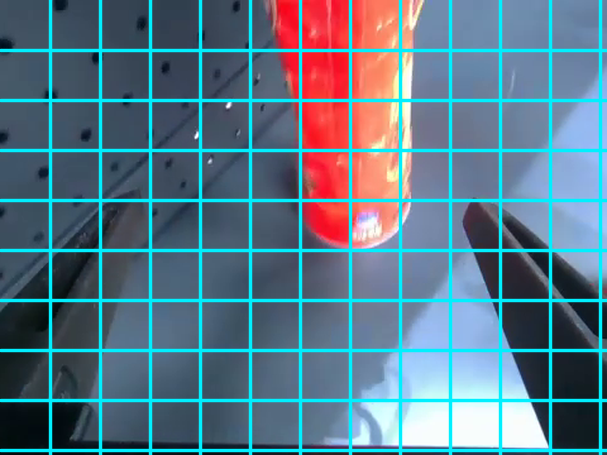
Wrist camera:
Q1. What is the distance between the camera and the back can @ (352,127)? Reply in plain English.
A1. Looks like 6.7 inches.

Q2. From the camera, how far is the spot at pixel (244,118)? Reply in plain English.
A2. 10.3 inches, roughly.

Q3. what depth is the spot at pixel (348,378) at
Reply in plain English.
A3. Around 8.3 inches.

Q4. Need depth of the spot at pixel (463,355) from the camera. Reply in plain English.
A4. 8.5 inches from the camera.

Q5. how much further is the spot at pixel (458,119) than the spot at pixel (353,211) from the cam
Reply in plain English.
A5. That's about 3.1 inches.

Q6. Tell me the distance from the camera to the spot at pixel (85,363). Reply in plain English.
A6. Somewhere near 3.4 inches.

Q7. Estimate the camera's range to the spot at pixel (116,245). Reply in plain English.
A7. Maybe 4.0 inches.

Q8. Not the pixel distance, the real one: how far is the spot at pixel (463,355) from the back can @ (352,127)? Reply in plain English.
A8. My estimate is 5.1 inches.

